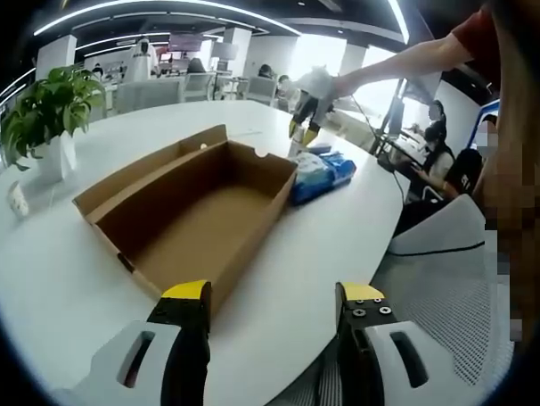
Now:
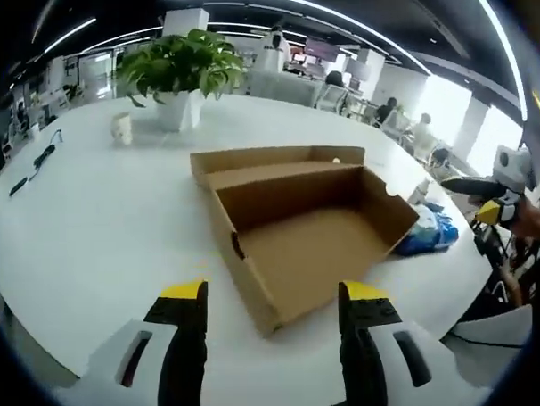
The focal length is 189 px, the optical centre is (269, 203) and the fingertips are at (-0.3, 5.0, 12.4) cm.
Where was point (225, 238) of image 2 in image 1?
[120, 261]
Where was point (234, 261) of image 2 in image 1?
[135, 279]
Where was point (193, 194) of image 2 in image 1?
[90, 234]
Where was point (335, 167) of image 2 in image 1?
[200, 152]
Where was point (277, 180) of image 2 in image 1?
[146, 188]
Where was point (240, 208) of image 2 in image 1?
[125, 228]
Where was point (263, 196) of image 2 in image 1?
[140, 209]
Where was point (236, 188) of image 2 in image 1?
[112, 213]
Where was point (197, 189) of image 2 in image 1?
[91, 228]
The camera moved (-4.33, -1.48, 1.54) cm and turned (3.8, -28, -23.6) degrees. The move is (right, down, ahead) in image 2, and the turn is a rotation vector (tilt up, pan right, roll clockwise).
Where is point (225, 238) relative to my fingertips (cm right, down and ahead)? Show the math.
Match in image 1: (120, 261)
Lens distortion: too large to triangulate
Depth: about 19.0 cm
Right of the camera = (x - centre x) * depth / focal length = (225 - 269) * 19.0 / 189 = -4.4 cm
Down from the camera = (y - centre y) * depth / focal length = (238 - 203) * 19.0 / 189 = 3.5 cm
Offset = (right, down, depth) - fingertips = (-4.4, 3.5, 19.0) - (-0.3, 5.0, 12.4) = (-4.1, -1.5, 6.6) cm
If I closed now, would that point be between the fingertips? no
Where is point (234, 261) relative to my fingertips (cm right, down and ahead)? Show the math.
Match in image 1: (135, 279)
Lens distortion: too large to triangulate
Depth: about 18.1 cm
Right of the camera: about -3.4 cm
Down from the camera: about 5.8 cm
Offset = (right, down, depth) - fingertips = (-3.4, 5.8, 18.1) - (-0.3, 5.0, 12.4) = (-3.1, 0.8, 5.7) cm
If I closed now, would that point be between the fingertips? no
